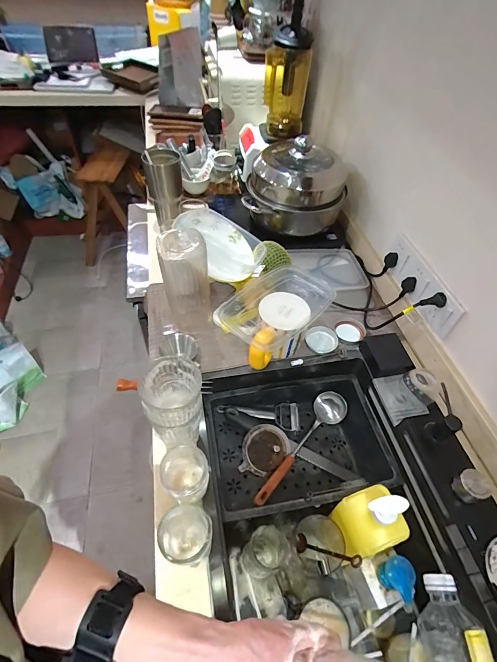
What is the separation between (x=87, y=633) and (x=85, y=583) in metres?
0.036

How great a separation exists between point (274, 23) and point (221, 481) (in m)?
1.248

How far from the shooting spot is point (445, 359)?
2.149 feet

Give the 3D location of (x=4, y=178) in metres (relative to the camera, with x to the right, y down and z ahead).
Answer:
(-1.184, -0.742, 1.659)

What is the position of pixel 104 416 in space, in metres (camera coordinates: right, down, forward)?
(-0.582, 0.346, 1.377)

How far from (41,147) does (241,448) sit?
1.778m

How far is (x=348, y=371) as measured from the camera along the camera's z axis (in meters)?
0.740

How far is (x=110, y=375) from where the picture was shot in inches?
55.44

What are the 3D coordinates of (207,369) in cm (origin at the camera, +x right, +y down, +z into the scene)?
(-7.9, 7.5, 66.6)

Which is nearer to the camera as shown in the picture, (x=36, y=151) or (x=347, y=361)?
(x=347, y=361)

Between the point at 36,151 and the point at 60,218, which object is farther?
the point at 60,218

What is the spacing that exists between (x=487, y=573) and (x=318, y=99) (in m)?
1.211

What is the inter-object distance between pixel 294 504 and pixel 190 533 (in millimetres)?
182

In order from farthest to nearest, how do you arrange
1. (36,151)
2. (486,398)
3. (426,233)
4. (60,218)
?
(60,218), (36,151), (426,233), (486,398)

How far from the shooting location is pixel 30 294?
1832 mm

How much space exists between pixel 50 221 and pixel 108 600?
2345 mm

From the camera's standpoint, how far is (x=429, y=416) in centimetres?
59.5

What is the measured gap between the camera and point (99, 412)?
1384mm

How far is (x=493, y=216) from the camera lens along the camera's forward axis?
0.694 metres

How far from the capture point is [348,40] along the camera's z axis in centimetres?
84.6

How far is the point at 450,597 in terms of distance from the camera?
469 millimetres

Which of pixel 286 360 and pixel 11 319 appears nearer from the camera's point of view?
pixel 286 360

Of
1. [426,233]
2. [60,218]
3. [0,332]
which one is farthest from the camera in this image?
[60,218]
